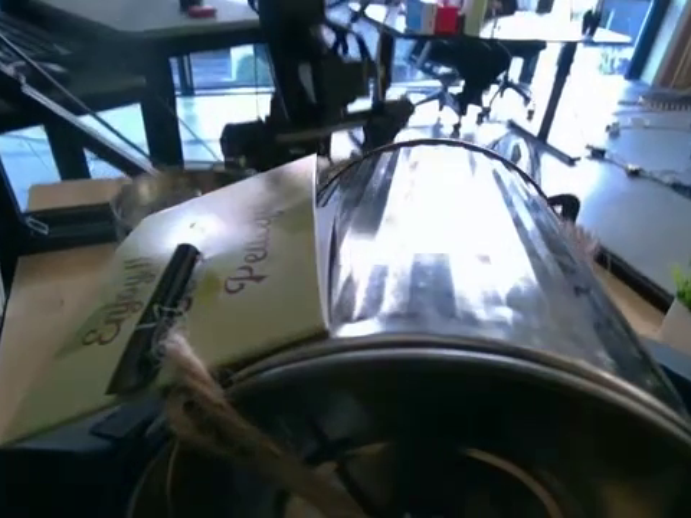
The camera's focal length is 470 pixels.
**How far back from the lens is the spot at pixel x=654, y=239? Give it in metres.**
about 2.27 m

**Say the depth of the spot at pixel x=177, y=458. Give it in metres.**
about 0.07 m

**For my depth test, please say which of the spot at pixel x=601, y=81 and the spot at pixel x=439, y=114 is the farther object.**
the spot at pixel x=601, y=81

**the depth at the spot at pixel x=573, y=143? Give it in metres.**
about 3.27 m

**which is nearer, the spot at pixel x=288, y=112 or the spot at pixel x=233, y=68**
the spot at pixel x=288, y=112

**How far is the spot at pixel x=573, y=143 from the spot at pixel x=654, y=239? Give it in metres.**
about 1.26 m

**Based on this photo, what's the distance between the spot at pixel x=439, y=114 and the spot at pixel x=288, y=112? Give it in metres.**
about 3.32 m

